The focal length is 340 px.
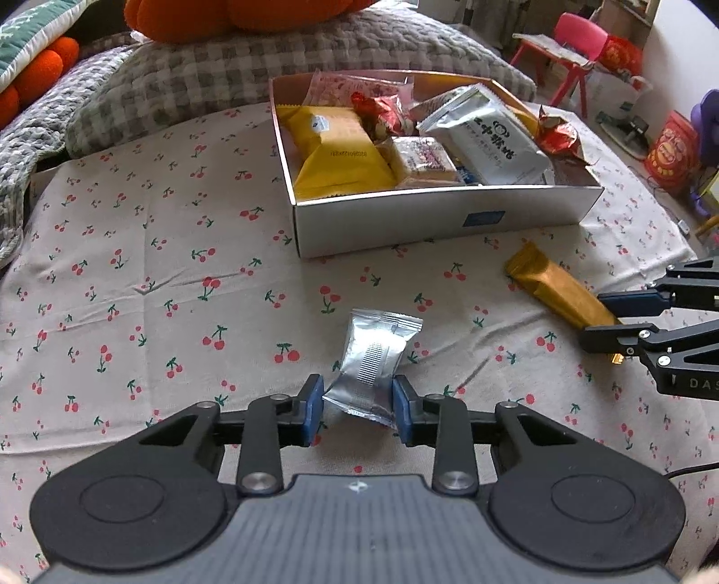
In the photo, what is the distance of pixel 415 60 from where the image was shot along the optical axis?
0.327 metres

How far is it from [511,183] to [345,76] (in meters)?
0.177

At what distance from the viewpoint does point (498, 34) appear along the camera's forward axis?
1.405m

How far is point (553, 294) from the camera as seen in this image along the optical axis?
19.2cm

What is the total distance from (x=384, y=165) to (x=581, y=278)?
174 millimetres

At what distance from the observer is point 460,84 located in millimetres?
304

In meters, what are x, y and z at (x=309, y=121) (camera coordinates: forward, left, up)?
(0.218, 0.035, 0.135)

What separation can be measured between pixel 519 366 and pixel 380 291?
0.097m

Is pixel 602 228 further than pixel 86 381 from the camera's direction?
Yes

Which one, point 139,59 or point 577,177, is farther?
point 139,59

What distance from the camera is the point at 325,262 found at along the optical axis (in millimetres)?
212

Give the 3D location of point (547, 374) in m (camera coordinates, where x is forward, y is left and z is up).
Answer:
(0.178, -0.117, -0.042)

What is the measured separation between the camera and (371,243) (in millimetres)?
210

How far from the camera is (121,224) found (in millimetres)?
224

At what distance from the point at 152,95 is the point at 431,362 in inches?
14.80

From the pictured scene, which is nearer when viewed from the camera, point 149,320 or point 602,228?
point 149,320

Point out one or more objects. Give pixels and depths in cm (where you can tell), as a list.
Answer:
- gold bar [548, 287]: 19.2 cm
- white open box [405, 220]: 19.8 cm
- grey checked pillow [224, 71]: 27.7 cm
- crumpled silver snack packet [374, 359]: 15.7 cm
- pink chair [574, 41]

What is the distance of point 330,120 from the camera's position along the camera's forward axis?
216 millimetres
